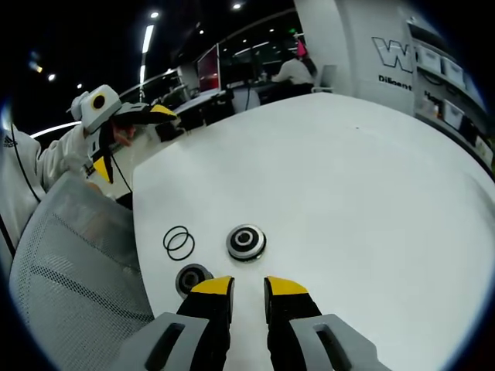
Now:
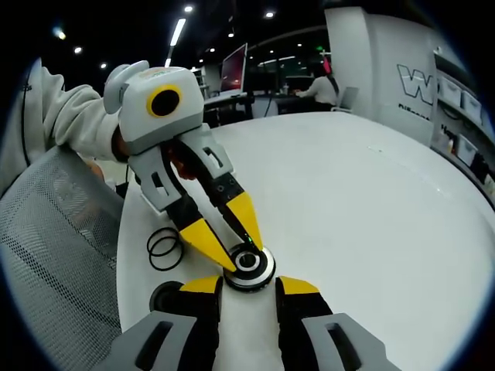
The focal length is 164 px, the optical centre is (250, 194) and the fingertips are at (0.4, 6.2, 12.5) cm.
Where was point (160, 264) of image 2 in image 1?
[177, 255]
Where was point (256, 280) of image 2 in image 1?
[251, 251]
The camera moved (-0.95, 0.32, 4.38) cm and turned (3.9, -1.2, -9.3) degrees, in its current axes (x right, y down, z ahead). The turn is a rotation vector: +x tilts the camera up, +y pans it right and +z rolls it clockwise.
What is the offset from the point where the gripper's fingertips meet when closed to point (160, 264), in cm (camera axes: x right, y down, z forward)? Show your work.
Same point in image 1: (177, 255)
Lens distortion: too large to triangulate
Depth by eye ≈ 14.2 cm
Right of the camera ≈ -9.4 cm
Down from the camera ≈ 7.3 cm
Offset = (right, down, depth) − fingertips = (-9.4, 7.3, 14.2) − (0.4, 6.2, 12.5) = (-9.8, 1.1, 1.7) cm
Between the fingers? no
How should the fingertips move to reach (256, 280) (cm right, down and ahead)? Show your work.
Same point in image 1: (251, 251)
Lens distortion: too large to triangulate
Depth by eye ≈ 11.0 cm
Right of the camera ≈ 0.5 cm
Down from the camera ≈ 6.4 cm
Offset = (right, down, depth) − fingertips = (0.5, 6.4, 11.0) − (0.4, 6.2, 12.5) = (0.1, 0.2, -1.5) cm
Between the fingers? yes
